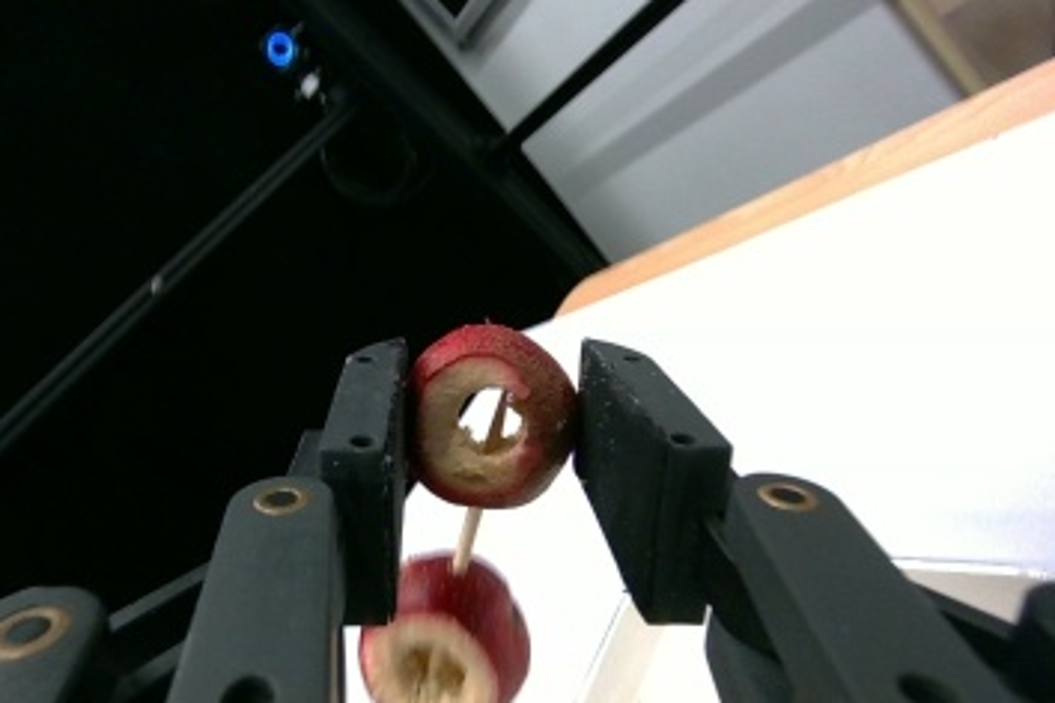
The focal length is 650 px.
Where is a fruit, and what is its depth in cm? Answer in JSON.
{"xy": [445, 659], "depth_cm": 9.4}
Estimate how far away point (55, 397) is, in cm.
104.7
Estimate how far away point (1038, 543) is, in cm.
17.0
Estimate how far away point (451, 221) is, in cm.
149.8
